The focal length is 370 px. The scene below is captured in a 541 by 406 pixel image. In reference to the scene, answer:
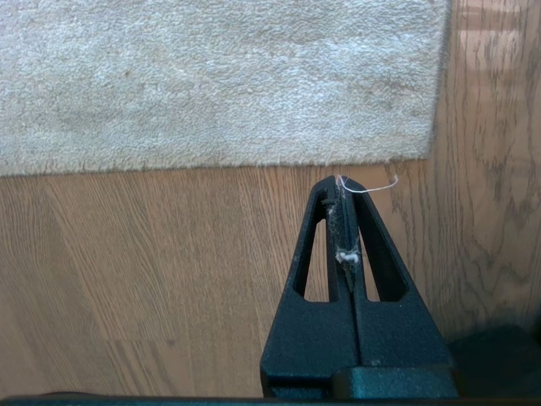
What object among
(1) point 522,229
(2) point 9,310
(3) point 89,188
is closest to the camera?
(1) point 522,229

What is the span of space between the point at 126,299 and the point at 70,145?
23.8cm

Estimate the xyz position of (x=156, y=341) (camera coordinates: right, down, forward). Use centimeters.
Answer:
(-17.7, 22.1, 59.7)

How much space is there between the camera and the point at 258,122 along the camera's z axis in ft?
1.378

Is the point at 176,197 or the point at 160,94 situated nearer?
the point at 160,94

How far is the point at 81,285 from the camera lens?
1.870 ft

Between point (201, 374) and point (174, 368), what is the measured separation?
0.145 ft

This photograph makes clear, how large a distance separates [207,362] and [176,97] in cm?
41.6

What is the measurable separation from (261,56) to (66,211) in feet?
1.105

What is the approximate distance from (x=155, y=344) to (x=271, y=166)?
0.359 meters

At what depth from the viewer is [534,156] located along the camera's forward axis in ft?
1.314

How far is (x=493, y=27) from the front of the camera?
0.358 metres

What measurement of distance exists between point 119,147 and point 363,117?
290 millimetres

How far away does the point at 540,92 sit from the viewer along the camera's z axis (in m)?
0.374

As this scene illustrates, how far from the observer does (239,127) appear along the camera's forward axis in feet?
1.400

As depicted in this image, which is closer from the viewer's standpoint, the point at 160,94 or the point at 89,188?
the point at 160,94

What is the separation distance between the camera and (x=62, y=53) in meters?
0.425

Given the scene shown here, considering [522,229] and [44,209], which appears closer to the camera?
[522,229]

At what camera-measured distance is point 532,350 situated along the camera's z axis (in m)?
0.415

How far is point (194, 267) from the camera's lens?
530 mm

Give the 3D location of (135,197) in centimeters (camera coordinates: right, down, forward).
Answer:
(-17.3, -0.6, 49.6)

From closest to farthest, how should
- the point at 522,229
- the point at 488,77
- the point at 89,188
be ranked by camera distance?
the point at 488,77 → the point at 522,229 → the point at 89,188

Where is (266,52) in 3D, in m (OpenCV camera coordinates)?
(-0.003, -0.158, 0.392)
